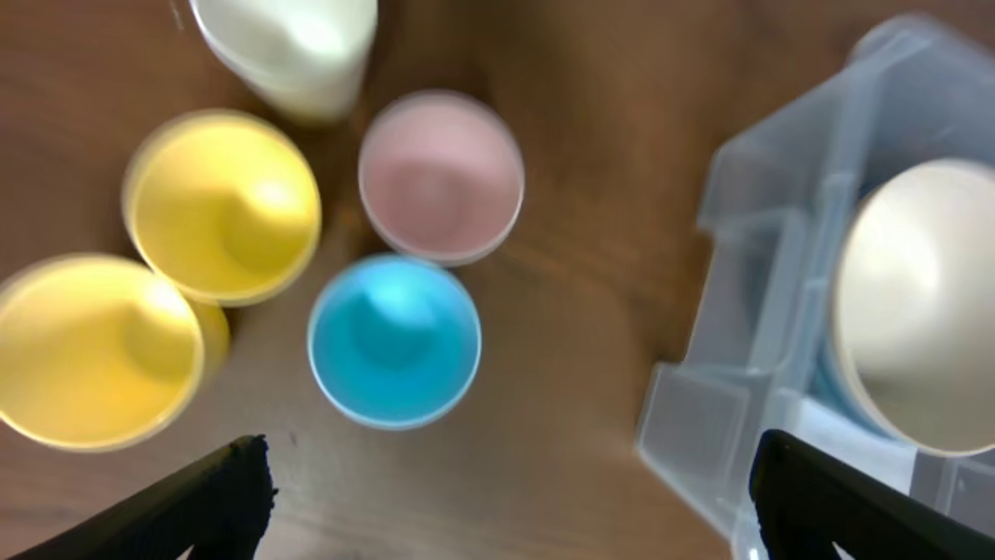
[INFO] the pink cup at pixel [440, 156] forward separation from the gripper tips along the tool axis (cm): 22.4
[INFO] the pink cup at pixel [440, 156] horizontal offset from tool tip (cm; use signs: + is right): -3.5
[INFO] fingertips → the yellow cup at pixel [112, 347] (cm): 24.9
[INFO] the blue cup at pixel [395, 321] lateral position vs fingertips (cm; positive means right): -6.4
[INFO] the blue cup at pixel [395, 321] distance along gripper axis (cm): 19.2
